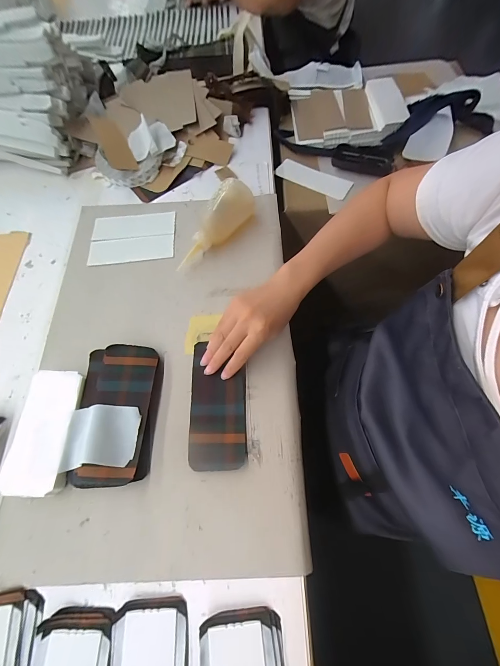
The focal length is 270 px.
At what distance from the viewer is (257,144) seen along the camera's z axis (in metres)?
0.55

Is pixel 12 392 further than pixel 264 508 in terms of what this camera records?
Yes

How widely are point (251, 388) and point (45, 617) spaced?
32.1 cm

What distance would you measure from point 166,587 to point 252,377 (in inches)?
9.65

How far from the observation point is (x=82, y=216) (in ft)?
1.60

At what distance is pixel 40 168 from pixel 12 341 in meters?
0.37

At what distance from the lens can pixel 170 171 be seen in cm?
52.8

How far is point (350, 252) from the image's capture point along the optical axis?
0.39 meters

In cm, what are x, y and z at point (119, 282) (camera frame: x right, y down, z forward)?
(-21.7, -8.4, 44.5)

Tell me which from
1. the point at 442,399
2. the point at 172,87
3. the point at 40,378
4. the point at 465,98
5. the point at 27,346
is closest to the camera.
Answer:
the point at 442,399

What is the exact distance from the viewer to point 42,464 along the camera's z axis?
324 millimetres

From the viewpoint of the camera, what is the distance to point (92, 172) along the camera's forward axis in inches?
21.11

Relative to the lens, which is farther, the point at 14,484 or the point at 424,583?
the point at 424,583

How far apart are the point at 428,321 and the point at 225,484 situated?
0.29 m

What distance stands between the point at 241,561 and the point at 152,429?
6.99 inches

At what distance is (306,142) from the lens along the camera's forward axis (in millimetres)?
552

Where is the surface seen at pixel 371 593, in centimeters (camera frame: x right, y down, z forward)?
(42.9, 91.6, 94.2)

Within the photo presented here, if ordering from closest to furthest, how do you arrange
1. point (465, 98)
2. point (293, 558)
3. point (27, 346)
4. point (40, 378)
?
point (293, 558) → point (40, 378) → point (27, 346) → point (465, 98)

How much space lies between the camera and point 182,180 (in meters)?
0.52

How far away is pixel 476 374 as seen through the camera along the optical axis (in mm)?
224

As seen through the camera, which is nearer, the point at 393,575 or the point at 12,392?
the point at 12,392

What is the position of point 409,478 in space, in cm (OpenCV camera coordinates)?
(16.2, 14.8, 27.2)

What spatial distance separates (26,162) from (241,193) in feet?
1.52
